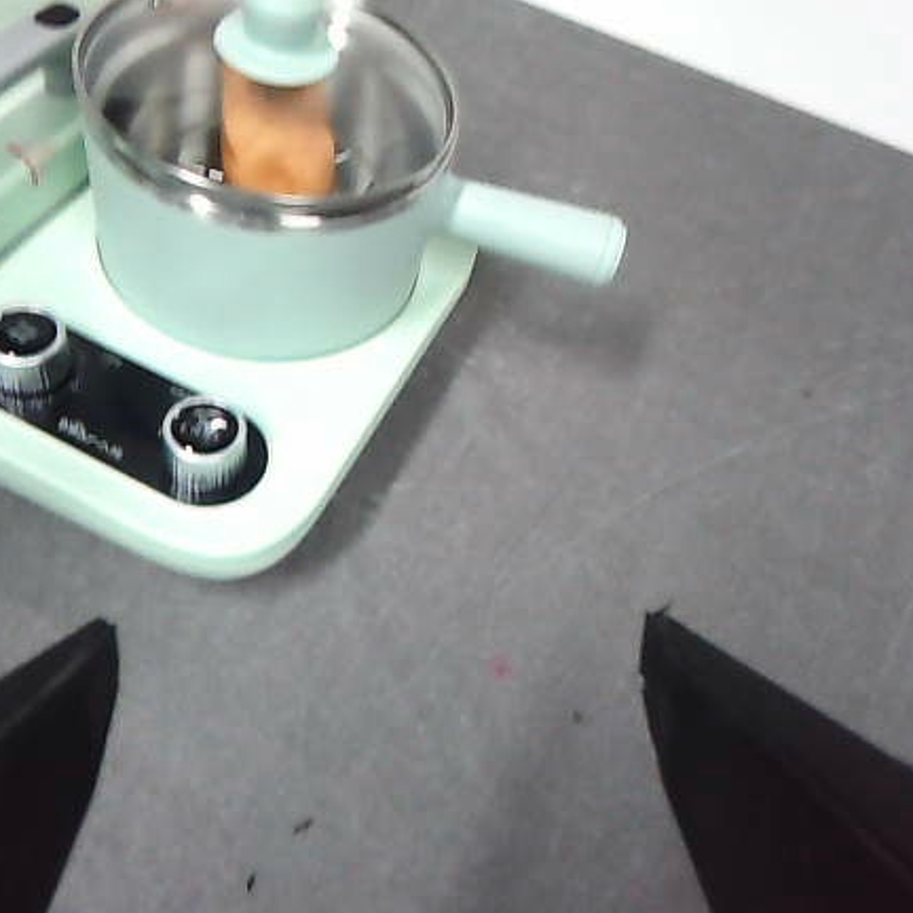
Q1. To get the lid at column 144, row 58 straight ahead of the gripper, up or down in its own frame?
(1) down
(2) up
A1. 2

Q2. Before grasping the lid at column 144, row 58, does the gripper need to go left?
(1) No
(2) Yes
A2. 2

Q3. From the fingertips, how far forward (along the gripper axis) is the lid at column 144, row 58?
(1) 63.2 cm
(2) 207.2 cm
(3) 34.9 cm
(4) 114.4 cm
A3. 3

